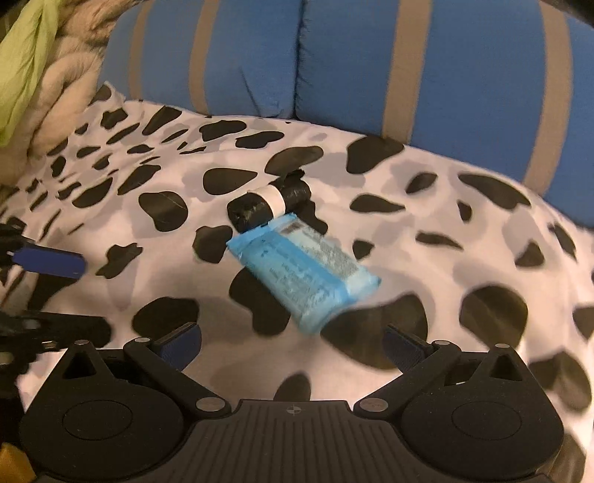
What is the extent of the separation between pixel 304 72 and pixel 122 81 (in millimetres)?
474

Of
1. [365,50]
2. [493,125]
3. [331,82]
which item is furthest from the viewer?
[331,82]

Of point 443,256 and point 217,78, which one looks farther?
point 217,78

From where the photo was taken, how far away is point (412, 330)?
0.194 metres

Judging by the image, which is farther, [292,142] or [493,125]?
[292,142]

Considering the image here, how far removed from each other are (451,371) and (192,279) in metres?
0.223

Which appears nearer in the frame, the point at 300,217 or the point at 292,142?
the point at 300,217

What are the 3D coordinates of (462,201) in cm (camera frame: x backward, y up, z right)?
(-27.4, 6.5, 19.4)

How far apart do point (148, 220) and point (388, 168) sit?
0.308m

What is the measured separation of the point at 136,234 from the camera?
11.32 inches

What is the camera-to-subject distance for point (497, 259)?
217 millimetres

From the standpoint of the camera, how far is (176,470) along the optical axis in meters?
0.035

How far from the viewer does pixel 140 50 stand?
433 mm

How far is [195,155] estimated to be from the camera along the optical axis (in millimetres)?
358

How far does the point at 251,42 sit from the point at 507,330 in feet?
1.771

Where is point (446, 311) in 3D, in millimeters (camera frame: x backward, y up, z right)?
(-198, -43, 123)

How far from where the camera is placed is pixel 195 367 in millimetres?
186

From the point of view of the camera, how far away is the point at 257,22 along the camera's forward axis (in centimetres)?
35.4

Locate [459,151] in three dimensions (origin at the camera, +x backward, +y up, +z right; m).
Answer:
(-0.313, 0.148, 0.228)

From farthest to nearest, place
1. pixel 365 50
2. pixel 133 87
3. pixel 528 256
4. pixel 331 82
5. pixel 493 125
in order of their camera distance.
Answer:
1. pixel 133 87
2. pixel 331 82
3. pixel 365 50
4. pixel 493 125
5. pixel 528 256

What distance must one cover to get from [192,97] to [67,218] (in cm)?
34.2

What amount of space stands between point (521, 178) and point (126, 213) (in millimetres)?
524

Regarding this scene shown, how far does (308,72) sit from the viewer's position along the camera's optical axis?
0.379 metres
